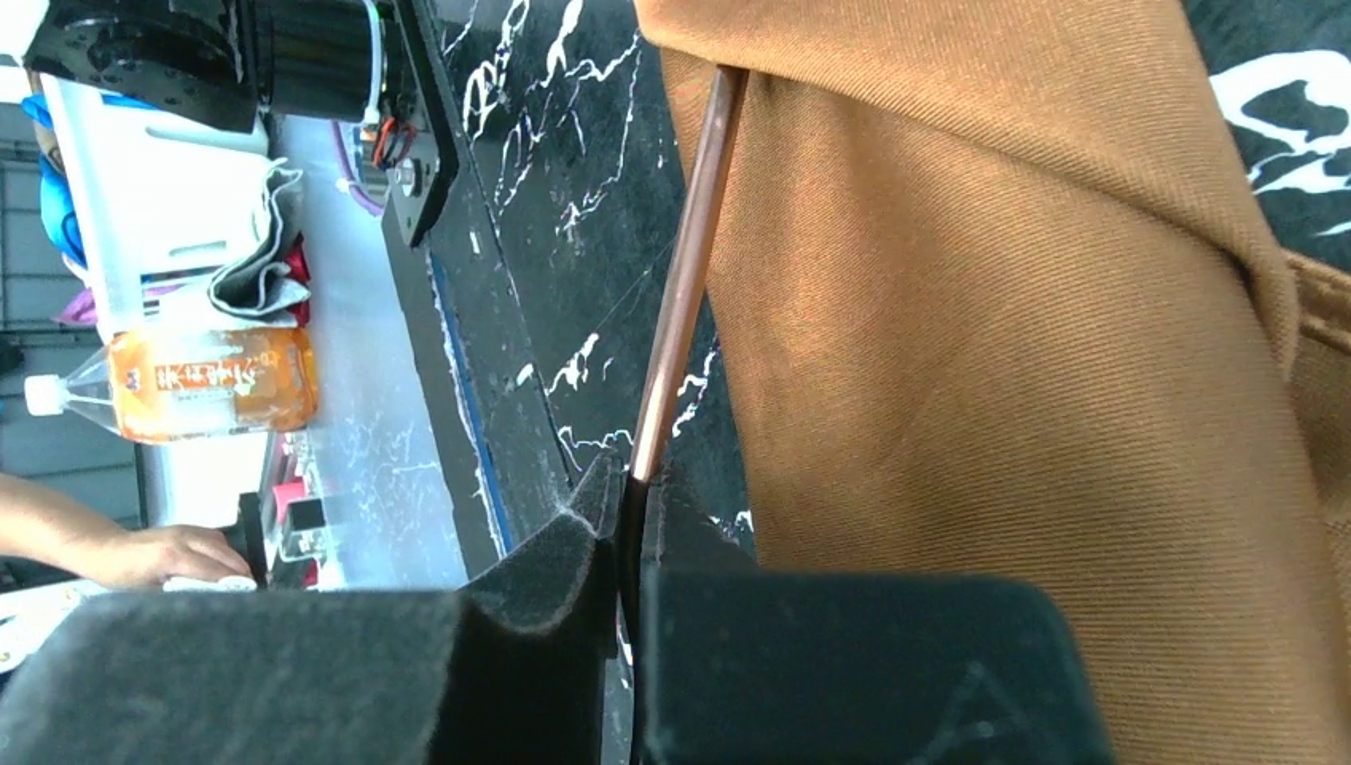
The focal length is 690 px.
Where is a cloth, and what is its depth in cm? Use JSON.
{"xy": [1001, 282], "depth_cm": 9.9}
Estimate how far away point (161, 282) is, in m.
0.65
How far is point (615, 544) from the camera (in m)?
0.09
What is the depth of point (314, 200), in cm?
57.2
